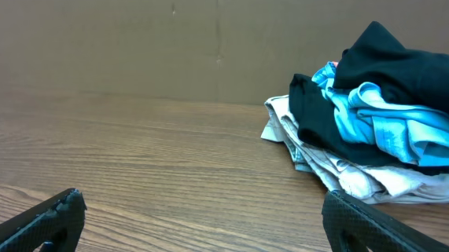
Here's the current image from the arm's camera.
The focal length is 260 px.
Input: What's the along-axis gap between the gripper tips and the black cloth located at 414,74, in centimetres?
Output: about 21 cm
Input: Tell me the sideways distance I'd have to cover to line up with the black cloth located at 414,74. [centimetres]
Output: right 24 cm
